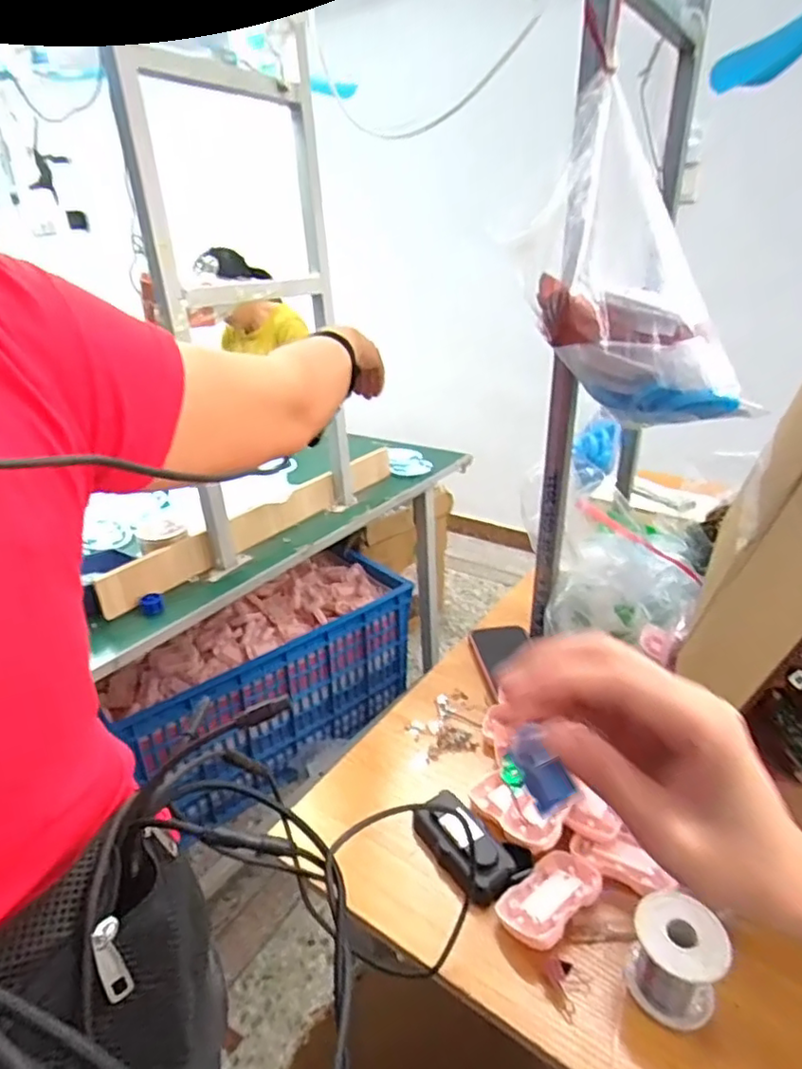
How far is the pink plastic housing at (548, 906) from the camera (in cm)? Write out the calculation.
Edges: (586, 859), (515, 939)
Physical size ≈ 8.9 cm
Apparent size = sqrt((586 - 515)^2 + (939 - 859)^2) = 107 px
Focal length ≈ 600 px
Distance = focal length * physical size / apparent size = 600 * 8.9 / 107 = 49.9 cm
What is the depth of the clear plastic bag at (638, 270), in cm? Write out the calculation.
Edges: (602, 69), (751, 416)
Physical size ≈ 36.1 cm
Apparent size = sqrt((751 - 602)^2 + (416 - 69)^2) = 378 px
Distance = focal length * physical size / apparent size = 600 * 36.1 / 378 = 57.3 cm
